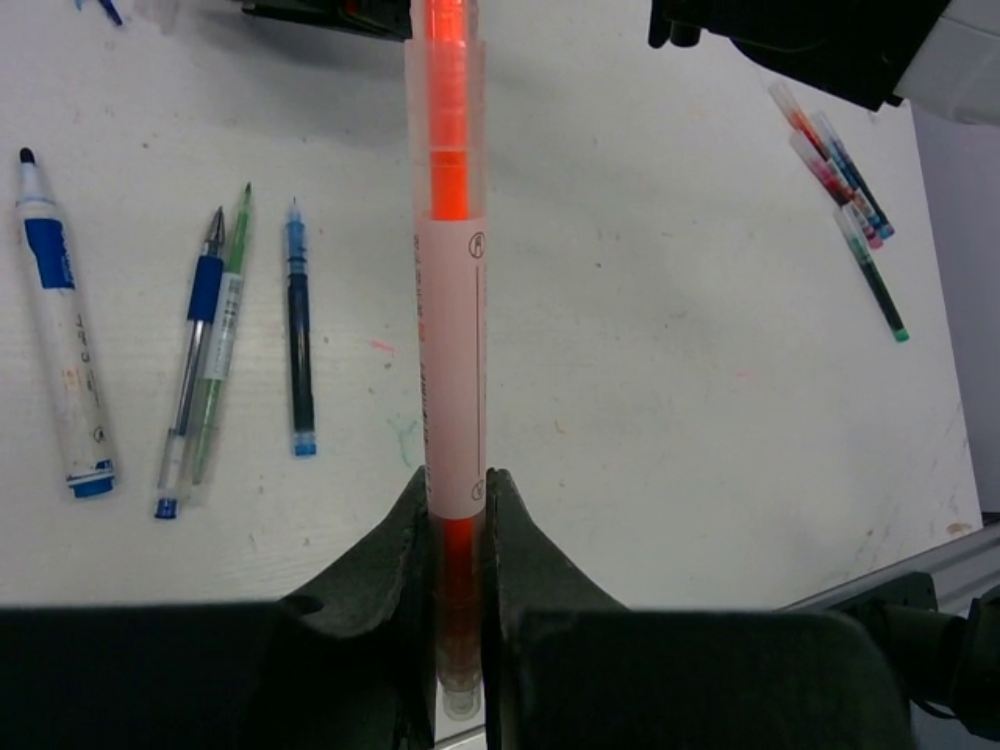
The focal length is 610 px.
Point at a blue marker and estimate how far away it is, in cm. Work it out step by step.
Pixel: (85, 446)
Opposite edges: (27, 149), (94, 496)
Apparent size = sqrt((94 - 27)**2 + (496 - 149)**2) = 353 px
Real size ~ 13.9 cm
Depth = focal length * real size / apparent size = 610 * 13.9 / 353 = 24.0 cm
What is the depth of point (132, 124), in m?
0.26
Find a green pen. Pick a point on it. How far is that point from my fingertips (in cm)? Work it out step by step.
Where the fingertips would meet: at (476, 480), depth ~ 14.8 cm
Green pen: at (230, 292), depth ~ 26.8 cm
Ahead = object depth - fingertip depth = 26.8 - 14.8 = 12.0 cm
Right of the fingertips ~ -11.5 cm
Down from the fingertips ~ -6.3 cm
Straight-line distance = sqrt(ahead**2 + right**2 + down**2) = sqrt(12.0**2 + (-11.5)**2 + (-6.3)**2) = 17.8 cm
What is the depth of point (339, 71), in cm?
31.7
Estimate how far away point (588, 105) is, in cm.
40.5
